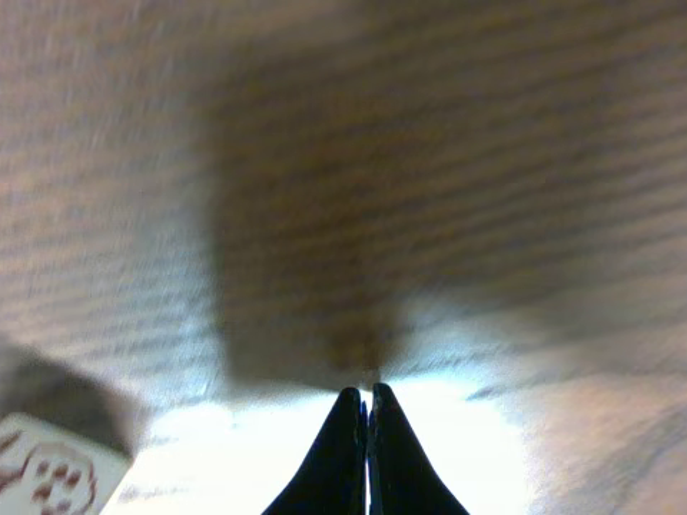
Operator: Depth order question: does the point at (427, 461) come after the point at (631, 296) going away from the camera? (Y/N)
Robot: N.
Operator: What's the 3D distance the point at (299, 179) to the point at (100, 56)? Answer in centimeters.
Robot: It comes to 4.4 cm.
Operator: what depth is the point at (100, 56) at
Answer in centimeters.
Robot: Depth: 8.9 cm.
Operator: The point at (620, 259) is how far from the point at (586, 351)? Answer in centimeters.
Robot: Straight line: 2.2 cm.
Operator: Estimate depth: the point at (620, 259). Answer in centimeters.
Robot: That's 9.7 cm.
